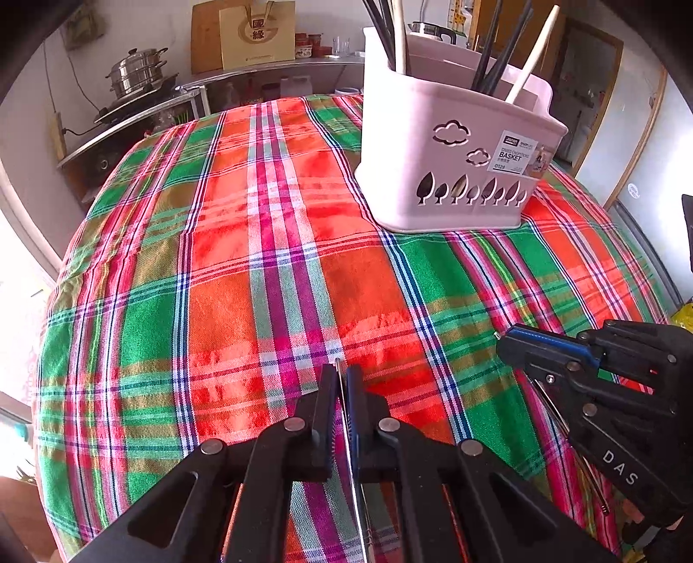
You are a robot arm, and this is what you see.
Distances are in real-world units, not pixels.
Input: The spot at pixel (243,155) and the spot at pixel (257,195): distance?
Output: 9.0 centimeters
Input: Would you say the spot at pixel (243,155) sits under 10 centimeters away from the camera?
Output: no
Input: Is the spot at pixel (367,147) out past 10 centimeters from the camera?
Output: yes
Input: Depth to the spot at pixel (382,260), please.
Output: 16.5 centimeters
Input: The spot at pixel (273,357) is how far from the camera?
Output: 12.9 centimeters
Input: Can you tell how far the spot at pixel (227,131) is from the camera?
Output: 28.8 centimeters
